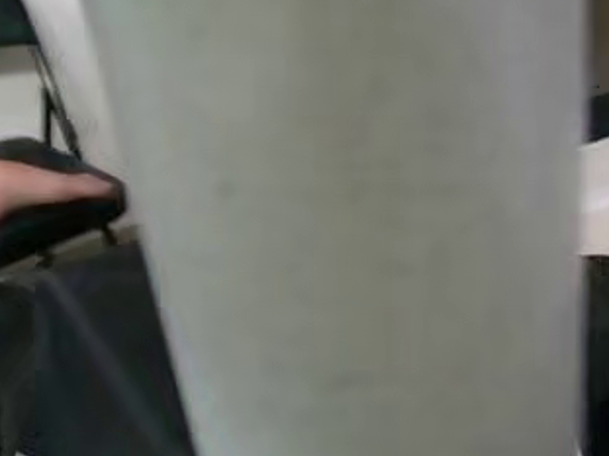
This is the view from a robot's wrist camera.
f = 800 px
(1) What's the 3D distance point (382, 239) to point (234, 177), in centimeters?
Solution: 1.2 cm.
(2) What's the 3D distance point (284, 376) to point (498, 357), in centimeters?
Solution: 1.7 cm.
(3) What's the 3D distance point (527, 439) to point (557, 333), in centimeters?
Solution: 0.9 cm.
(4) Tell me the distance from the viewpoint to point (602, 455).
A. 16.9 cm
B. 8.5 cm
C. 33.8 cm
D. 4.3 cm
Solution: B. 8.5 cm
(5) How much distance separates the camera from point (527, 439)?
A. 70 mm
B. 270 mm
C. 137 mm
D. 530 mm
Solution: A. 70 mm
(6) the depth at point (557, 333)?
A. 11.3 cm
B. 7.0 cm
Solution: B. 7.0 cm
